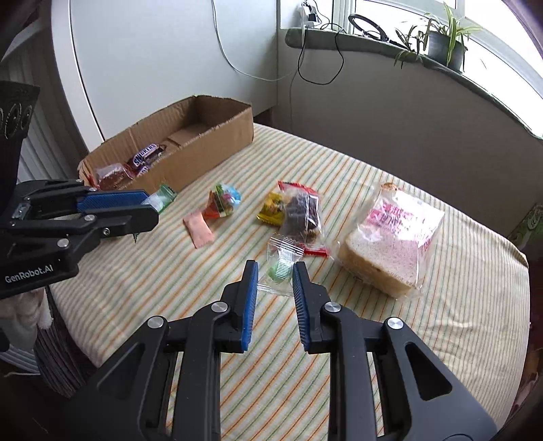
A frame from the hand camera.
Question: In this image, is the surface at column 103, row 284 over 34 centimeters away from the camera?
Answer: No

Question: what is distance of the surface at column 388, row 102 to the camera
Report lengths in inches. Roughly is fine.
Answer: About 19 inches

